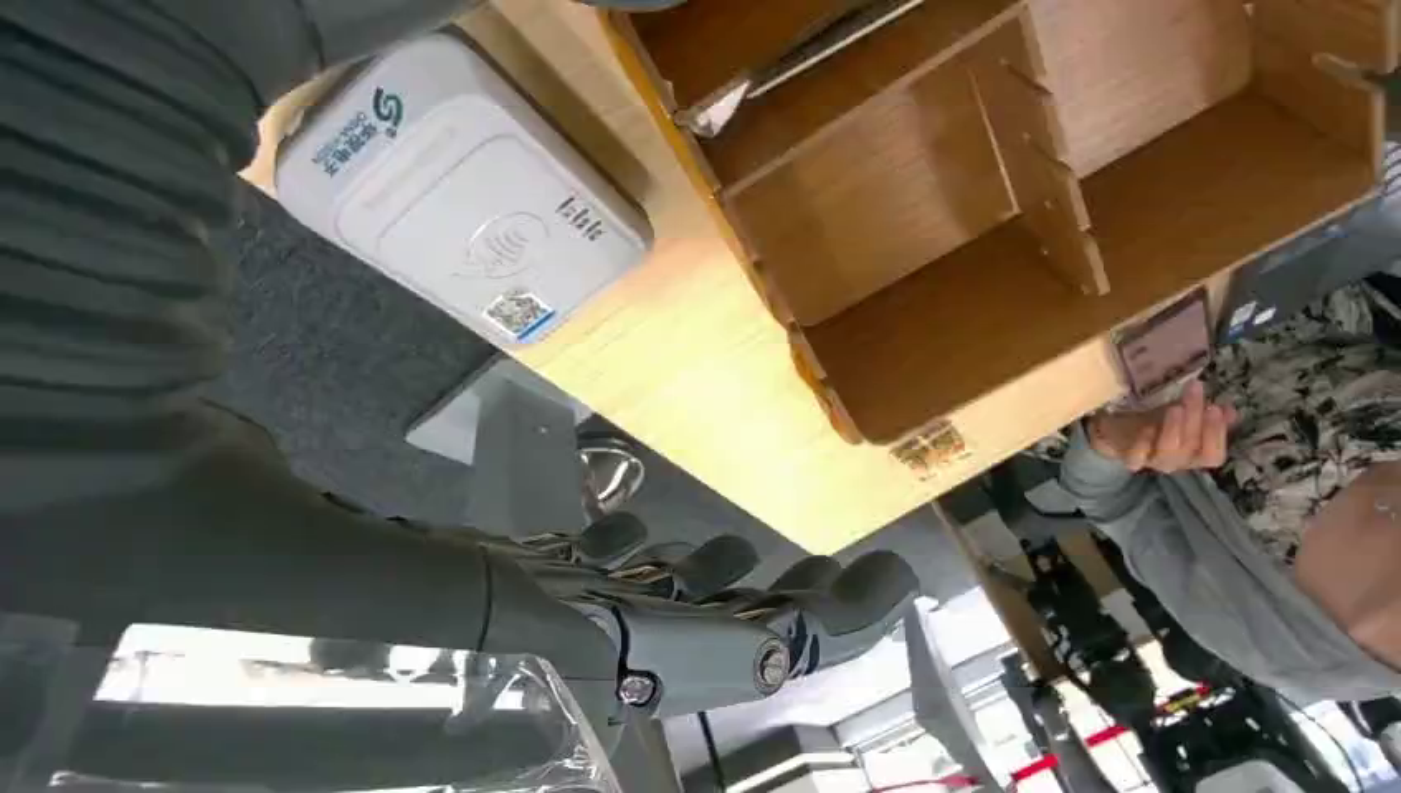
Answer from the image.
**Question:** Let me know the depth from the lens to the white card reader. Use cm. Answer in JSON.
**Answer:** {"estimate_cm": 26.2}

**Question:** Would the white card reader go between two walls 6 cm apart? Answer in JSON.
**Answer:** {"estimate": false}

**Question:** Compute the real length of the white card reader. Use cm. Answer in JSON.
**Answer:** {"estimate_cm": 12.1}

